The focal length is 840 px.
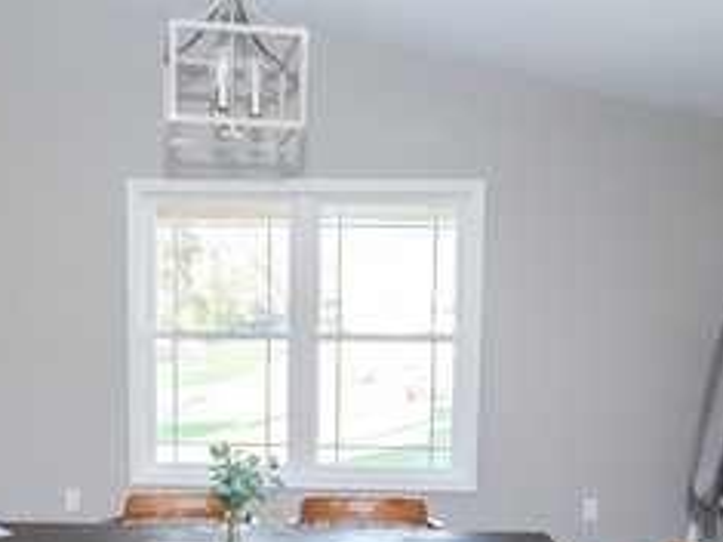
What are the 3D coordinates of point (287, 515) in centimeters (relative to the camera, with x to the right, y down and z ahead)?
(-40, 133, 433)

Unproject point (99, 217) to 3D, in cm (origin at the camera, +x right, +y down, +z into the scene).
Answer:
(-137, -25, 437)

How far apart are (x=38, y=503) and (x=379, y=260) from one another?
2.25 meters

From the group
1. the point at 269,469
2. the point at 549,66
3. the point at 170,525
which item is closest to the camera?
the point at 269,469

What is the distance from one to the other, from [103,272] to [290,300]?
0.99m

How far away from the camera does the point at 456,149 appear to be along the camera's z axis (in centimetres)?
444

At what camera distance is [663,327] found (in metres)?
4.42

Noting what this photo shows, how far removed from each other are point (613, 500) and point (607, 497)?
0.12ft

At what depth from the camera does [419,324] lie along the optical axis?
4.47 m

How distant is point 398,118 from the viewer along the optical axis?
4428 millimetres

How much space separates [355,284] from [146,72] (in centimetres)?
151

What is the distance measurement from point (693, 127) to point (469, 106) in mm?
1123

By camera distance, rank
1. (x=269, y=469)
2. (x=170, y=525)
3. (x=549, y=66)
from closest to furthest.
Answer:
(x=269, y=469) → (x=170, y=525) → (x=549, y=66)

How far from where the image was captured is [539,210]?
4430mm

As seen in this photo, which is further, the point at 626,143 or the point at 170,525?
the point at 626,143

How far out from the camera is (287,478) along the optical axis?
440 cm

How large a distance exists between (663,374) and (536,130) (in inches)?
54.9

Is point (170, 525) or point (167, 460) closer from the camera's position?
point (170, 525)

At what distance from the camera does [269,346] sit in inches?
175

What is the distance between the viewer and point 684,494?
4.36 metres

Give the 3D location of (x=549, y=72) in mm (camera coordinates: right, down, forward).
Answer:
(880, -904, 4302)

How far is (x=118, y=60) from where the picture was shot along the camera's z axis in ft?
14.5
